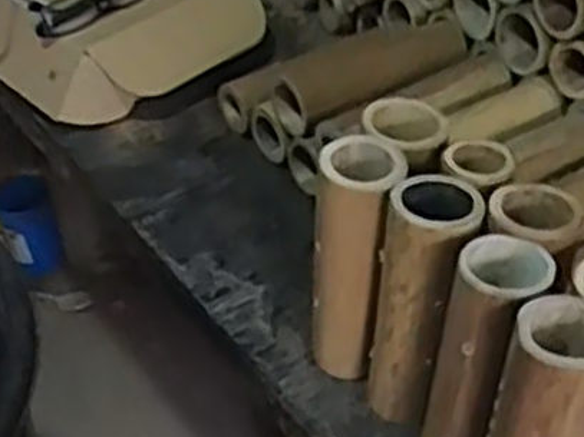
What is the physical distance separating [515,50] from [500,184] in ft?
0.97

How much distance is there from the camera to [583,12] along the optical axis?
802 mm

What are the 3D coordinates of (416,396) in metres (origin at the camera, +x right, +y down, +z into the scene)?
(0.083, 0.118, 0.663)

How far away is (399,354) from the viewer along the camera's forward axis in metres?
0.66

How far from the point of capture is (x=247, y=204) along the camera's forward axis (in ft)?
2.88

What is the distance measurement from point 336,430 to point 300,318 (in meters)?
0.11

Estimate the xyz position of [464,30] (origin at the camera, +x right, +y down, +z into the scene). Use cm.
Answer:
(15.6, -16.9, 93.2)

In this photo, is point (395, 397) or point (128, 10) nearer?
point (395, 397)

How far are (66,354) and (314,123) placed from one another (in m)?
0.70

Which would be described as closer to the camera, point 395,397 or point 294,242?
point 395,397

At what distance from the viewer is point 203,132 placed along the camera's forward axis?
3.222 feet

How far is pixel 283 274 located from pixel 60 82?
0.30m

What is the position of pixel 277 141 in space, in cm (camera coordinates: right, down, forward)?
(-1.4, -7.1, 94.1)

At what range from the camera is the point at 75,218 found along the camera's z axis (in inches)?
60.72

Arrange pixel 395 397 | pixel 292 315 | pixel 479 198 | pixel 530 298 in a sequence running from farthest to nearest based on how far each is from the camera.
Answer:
pixel 292 315, pixel 395 397, pixel 479 198, pixel 530 298

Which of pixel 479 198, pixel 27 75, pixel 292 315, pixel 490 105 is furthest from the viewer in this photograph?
pixel 27 75

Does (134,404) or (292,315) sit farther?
(134,404)

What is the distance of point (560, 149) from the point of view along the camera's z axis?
80.3 cm

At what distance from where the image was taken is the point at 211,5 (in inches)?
39.60

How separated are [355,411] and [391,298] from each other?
119 mm

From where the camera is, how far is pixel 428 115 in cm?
68.3

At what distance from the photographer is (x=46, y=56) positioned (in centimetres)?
95.0

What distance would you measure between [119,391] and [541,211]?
87.6cm
